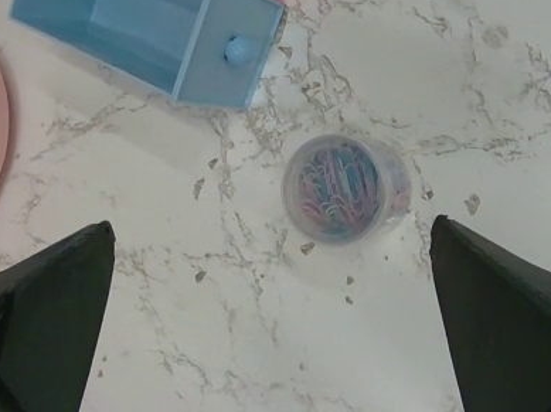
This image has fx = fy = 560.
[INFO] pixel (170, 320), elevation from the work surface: 0.0 centimetres
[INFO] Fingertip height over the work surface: 19.1 centimetres
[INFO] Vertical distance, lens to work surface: 32.3 centimetres
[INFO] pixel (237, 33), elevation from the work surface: 4.2 centimetres
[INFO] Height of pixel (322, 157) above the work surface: 4.8 centimetres
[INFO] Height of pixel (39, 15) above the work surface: 5.0 centimetres
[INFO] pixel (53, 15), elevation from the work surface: 3.9 centimetres
